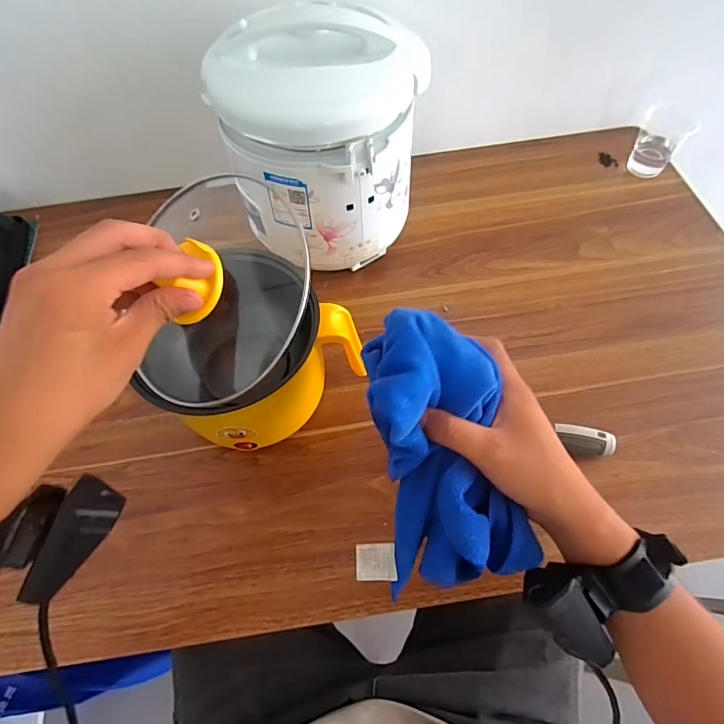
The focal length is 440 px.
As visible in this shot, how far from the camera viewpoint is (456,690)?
449 millimetres

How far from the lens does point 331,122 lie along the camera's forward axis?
41.4 centimetres

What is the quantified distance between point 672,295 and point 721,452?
201 millimetres

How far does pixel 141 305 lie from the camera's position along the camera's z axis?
0.830ft

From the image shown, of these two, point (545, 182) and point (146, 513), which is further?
point (545, 182)

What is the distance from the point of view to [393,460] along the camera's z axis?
0.982ft

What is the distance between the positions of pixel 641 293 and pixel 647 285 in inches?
0.67

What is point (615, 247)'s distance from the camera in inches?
22.91

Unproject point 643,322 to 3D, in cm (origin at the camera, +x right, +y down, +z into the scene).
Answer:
(33.3, -4.6, 52.2)

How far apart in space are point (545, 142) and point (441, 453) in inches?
25.01

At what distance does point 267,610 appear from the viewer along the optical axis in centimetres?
39.4

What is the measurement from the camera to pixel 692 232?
59.7 centimetres

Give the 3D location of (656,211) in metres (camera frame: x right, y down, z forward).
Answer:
(0.410, -0.210, 0.616)

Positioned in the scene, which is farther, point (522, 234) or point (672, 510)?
point (522, 234)

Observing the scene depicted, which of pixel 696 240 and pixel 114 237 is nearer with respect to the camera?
pixel 114 237

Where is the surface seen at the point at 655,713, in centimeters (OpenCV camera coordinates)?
(20.4, 24.5, 30.8)

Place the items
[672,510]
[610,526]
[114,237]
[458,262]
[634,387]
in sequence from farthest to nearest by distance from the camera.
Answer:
[458,262]
[634,387]
[672,510]
[610,526]
[114,237]

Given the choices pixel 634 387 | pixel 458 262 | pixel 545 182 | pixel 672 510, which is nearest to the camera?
pixel 672 510

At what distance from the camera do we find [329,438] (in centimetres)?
46.7

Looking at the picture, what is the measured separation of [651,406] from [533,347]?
13.2 cm

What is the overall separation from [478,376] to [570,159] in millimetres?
568

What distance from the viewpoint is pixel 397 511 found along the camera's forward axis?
1.063 feet

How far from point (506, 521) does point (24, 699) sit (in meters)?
1.009
